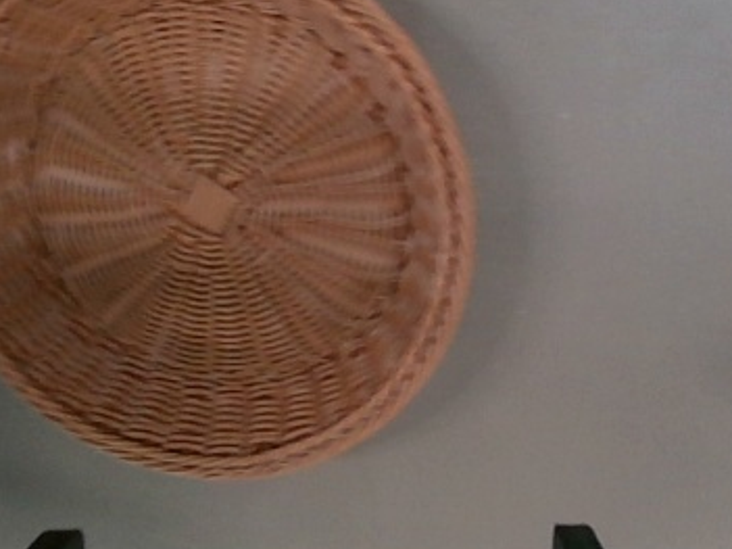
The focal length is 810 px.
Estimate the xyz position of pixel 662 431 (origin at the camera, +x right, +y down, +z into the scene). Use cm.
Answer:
(17.3, 9.2, 46.5)

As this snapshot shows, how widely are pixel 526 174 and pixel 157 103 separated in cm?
20.8

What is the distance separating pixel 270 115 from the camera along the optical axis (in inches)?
17.50

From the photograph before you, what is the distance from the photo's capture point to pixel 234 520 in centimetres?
53.1

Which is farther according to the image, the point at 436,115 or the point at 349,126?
the point at 349,126

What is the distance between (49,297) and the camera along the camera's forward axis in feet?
1.563

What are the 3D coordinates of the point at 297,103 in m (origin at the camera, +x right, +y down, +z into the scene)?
(-0.037, -0.093, 0.438)

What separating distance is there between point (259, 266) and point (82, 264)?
0.103m

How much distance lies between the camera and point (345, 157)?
0.440 m

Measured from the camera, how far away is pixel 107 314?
48.3cm

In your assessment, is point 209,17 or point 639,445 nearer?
point 209,17

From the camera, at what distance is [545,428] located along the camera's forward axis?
47.7 centimetres

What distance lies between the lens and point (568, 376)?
18.35 inches

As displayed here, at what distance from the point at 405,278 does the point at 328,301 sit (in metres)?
0.050

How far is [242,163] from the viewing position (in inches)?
17.96

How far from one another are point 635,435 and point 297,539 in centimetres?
22.1

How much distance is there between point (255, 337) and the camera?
18.84 inches

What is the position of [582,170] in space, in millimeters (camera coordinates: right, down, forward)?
(119, -57, 432)

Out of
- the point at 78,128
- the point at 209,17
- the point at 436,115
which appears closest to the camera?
the point at 436,115

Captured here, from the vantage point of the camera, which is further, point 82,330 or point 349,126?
point 82,330

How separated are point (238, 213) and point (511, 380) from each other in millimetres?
185

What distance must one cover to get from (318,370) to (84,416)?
0.423 feet

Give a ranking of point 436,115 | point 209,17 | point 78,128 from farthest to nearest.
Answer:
point 78,128, point 209,17, point 436,115
